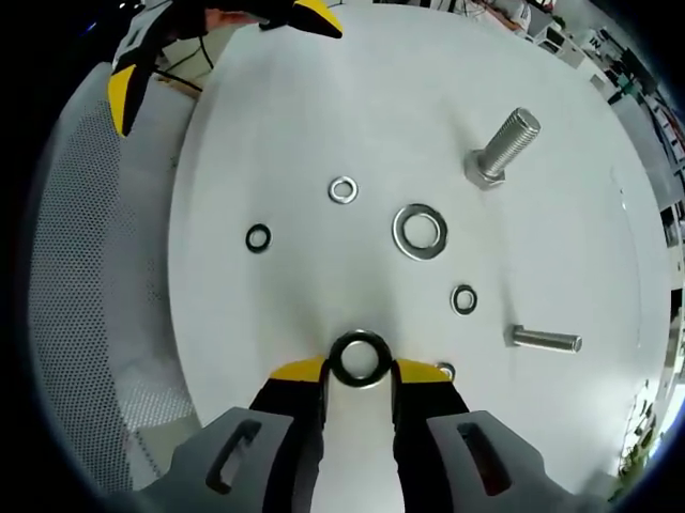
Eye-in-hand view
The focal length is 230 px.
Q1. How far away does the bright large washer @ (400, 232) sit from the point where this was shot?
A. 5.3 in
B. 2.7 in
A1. A

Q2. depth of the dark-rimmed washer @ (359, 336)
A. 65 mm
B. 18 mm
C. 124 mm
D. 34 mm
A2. C

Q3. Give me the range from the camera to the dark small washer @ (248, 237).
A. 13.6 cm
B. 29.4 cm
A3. A

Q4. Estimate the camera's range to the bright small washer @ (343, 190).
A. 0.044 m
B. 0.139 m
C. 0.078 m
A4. B

